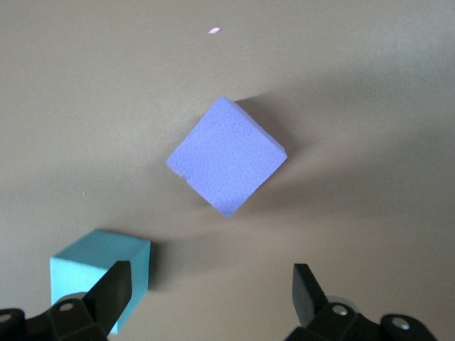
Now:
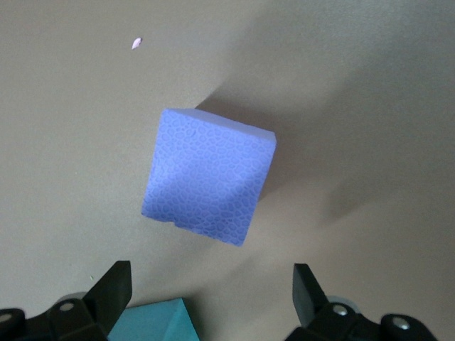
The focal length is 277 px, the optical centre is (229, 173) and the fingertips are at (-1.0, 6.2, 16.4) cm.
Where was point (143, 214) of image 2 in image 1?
[166, 163]
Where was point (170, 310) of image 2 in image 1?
[137, 246]
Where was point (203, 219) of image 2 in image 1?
[210, 186]
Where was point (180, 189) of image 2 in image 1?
[203, 157]
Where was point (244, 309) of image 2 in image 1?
[196, 271]
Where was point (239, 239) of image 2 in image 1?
[229, 211]
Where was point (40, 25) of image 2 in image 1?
out of view
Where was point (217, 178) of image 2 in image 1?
[234, 162]
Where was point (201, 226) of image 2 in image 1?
[206, 190]
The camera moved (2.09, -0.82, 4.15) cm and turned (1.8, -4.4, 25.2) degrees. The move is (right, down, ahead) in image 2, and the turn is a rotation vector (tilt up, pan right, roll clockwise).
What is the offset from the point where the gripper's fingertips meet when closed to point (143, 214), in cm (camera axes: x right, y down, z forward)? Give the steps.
Same point in image 1: (166, 163)
Lens distortion: small
With the camera's turn undone = (166, 163) rotated by (-1.8, 4.4, -25.2) degrees = (191, 194)
Parallax in x = 191 - 143 = 48 px
Pixels from centre = 191 - 229 = -38 px
Depth = (focal length * move right - pixels from centre * move ahead) / parallax = (277 * 2.09 - (-38) * 4.15) / 48 = (578.93 - (-157.7)) / 48 = 736.63 / 48 = 15.3 cm
Right of the camera = (x - centre x) * depth / focal length = (143 - 229) * 15.3 / 277 = -4.8 cm
Down from the camera = (y - centre y) * depth / focal length = (214 - 173) * 15.3 / 277 = 2.3 cm
Offset = (right, down, depth) - fingertips = (-4.8, 2.3, 15.3) - (-1.0, 6.2, 16.4) = (-3.8, -3.9, -1.1) cm
Between the fingers? no
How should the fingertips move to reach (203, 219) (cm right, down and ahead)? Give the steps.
Same point in image 1: (210, 186)
Lens distortion: small
With the camera's turn undone = (210, 186) rotated by (-1.8, 4.4, -25.2) degrees = (240, 197)
Parallax in x = 240 - 203 = 37 px
Pixels from centre = 240 - 229 = 11 px
Depth = (focal length * move right - pixels from centre * move ahead) / parallax = (277 * 2.09 - 11 * 4.15) / 37 = (578.93 - 45.65) / 37 = 533.28 / 37 = 14.4 cm
Right of the camera = (x - centre x) * depth / focal length = (203 - 229) * 14.4 / 277 = -1.4 cm
Down from the camera = (y - centre y) * depth / focal length = (219 - 173) * 14.4 / 277 = 2.4 cm
Offset = (right, down, depth) - fingertips = (-1.4, 2.4, 14.4) - (-1.0, 6.2, 16.4) = (-0.4, -3.8, -2.0) cm
Between the fingers? no
